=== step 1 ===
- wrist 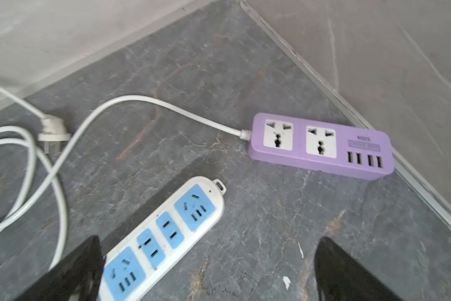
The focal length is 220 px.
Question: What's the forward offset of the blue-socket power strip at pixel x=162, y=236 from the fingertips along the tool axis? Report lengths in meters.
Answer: About 0.089 m along the axis.

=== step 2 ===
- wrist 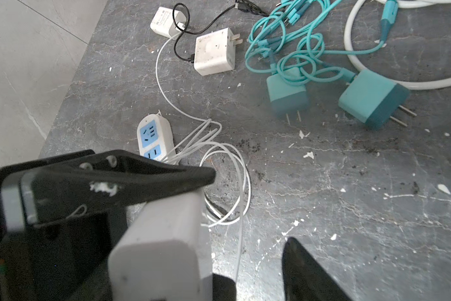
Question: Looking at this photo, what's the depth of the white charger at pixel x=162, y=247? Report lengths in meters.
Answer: I'd say 0.065 m.

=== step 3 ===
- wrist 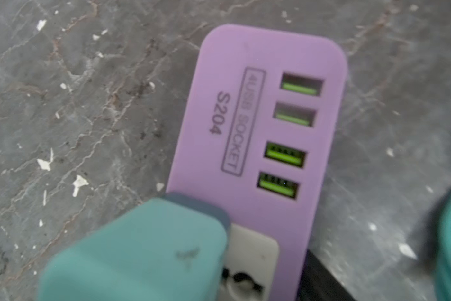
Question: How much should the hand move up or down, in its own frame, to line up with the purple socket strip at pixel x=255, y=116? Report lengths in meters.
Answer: Just 0.056 m up.

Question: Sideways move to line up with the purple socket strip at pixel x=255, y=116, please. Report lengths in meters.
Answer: 0.016 m to the right, roughly.

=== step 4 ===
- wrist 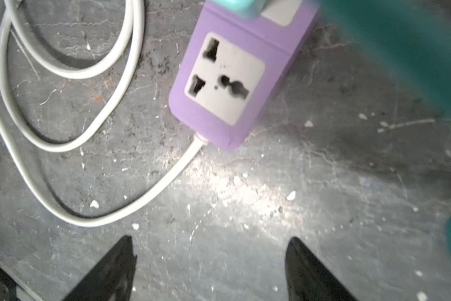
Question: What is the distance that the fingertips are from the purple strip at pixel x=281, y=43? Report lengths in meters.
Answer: It measures 0.090 m.

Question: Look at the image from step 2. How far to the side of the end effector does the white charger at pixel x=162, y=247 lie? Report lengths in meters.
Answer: Estimate: 0.014 m to the left.

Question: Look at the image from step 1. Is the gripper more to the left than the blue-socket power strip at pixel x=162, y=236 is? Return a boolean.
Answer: false

